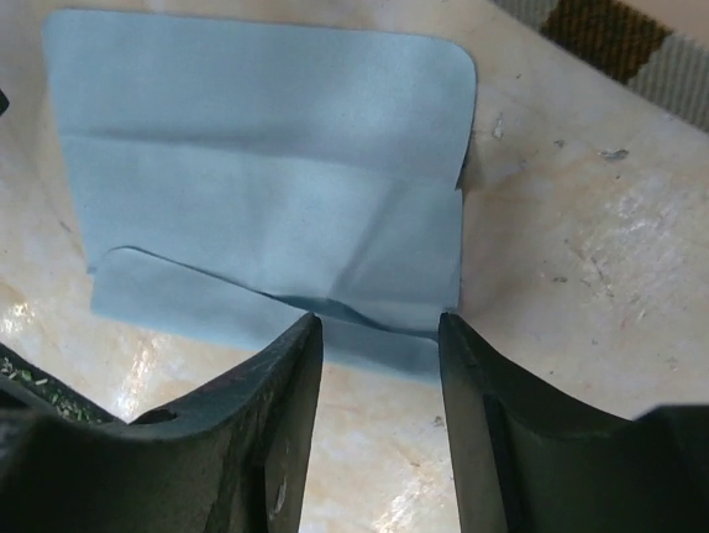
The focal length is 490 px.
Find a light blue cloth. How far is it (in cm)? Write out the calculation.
Position in the image: (264, 171)
Edge pixels: (235, 344), (262, 25)
Apparent size = sqrt((262 - 235)^2 + (344 - 25)^2) = 320 px
Actual size ≈ 10.5 cm
Depth = focal length * actual size / apparent size = 490 * 10.5 / 320 = 16.1 cm
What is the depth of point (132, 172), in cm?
16.1
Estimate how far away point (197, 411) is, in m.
0.075
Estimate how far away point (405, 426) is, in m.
0.170
